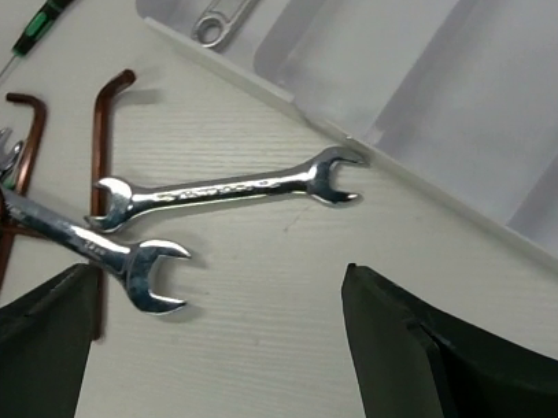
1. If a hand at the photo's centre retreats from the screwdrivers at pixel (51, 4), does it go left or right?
right
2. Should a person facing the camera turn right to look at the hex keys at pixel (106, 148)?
yes
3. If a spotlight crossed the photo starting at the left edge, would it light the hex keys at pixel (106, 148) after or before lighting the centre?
before
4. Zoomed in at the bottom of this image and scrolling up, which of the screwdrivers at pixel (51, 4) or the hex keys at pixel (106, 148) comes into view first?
the hex keys
